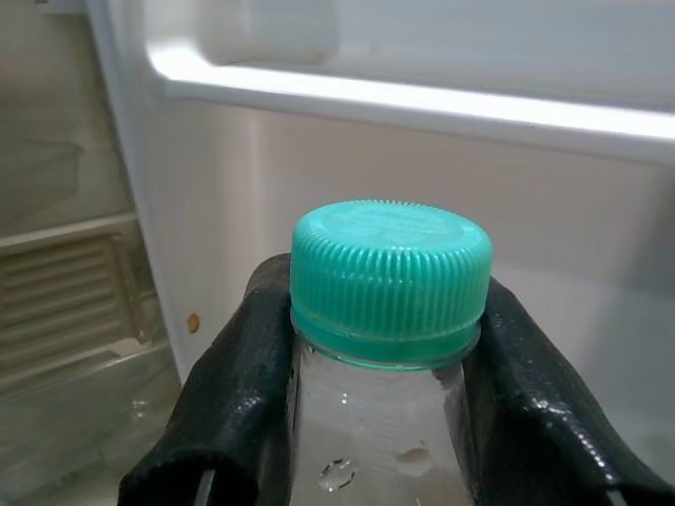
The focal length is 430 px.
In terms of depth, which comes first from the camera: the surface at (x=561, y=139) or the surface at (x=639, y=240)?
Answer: surface at (x=561, y=139)
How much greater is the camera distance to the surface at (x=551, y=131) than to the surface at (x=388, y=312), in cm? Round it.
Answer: 8
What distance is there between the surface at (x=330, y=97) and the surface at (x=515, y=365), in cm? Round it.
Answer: 13
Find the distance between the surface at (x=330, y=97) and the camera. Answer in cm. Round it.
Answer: 16
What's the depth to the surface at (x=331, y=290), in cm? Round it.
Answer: 6
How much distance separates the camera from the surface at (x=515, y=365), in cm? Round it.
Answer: 6
